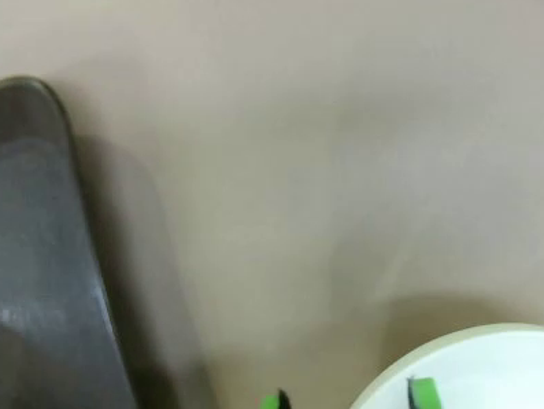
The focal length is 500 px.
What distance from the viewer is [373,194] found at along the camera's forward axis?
0.598ft

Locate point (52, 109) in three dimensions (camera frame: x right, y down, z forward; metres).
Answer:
(-0.084, -0.036, 0.175)

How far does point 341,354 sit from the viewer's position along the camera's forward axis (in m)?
0.184

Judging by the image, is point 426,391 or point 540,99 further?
point 540,99

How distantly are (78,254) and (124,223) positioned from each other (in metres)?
0.022

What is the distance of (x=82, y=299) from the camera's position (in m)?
0.181

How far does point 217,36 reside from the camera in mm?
182

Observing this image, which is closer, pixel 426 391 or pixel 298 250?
pixel 426 391

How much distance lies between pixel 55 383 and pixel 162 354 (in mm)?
49

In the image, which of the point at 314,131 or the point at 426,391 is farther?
the point at 314,131

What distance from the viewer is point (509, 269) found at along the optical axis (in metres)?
0.182

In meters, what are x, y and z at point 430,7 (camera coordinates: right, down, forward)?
(0.061, -0.078, 0.179)

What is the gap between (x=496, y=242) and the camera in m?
0.182

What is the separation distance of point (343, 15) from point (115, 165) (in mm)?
104

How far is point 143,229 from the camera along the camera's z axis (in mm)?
185

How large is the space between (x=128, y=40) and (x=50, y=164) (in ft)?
0.184

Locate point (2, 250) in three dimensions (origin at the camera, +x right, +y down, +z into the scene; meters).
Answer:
(-0.110, 0.017, 0.181)

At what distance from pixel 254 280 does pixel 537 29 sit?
155mm

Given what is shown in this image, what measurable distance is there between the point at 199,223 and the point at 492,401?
0.409 feet

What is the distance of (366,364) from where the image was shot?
18.4cm

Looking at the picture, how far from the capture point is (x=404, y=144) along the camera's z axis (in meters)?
0.181
